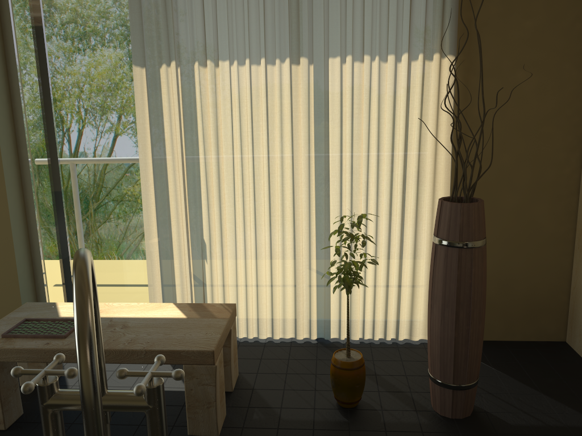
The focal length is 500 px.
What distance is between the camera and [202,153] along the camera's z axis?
2845 mm

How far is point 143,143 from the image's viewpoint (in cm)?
284

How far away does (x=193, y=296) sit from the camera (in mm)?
3004

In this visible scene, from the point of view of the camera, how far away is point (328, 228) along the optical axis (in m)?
2.86

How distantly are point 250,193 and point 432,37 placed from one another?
4.21ft

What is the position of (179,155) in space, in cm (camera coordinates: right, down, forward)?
(-63, -31, 286)

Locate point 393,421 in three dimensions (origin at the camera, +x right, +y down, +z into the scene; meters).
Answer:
(0.45, 0.94, 2.23)

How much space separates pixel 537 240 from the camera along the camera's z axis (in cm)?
283

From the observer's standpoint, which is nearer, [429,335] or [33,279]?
[429,335]

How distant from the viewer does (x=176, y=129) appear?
2.83 meters

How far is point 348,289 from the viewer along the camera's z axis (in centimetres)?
219

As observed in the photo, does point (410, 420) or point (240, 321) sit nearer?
point (410, 420)

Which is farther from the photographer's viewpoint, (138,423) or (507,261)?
(507,261)

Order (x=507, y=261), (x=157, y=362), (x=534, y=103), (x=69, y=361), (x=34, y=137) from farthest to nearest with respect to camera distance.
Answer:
(x=34, y=137), (x=507, y=261), (x=534, y=103), (x=69, y=361), (x=157, y=362)

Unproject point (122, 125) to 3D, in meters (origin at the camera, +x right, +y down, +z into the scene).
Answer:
(-1.02, -0.51, 3.05)

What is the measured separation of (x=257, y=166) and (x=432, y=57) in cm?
109

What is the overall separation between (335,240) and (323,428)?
1.05 m

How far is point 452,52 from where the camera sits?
2.63 m

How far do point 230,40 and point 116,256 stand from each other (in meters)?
1.54

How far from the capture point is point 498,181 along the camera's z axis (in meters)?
2.78

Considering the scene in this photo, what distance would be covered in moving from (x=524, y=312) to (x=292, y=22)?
6.86 feet

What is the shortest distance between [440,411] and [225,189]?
1586 mm

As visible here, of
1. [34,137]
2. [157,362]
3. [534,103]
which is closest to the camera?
[157,362]
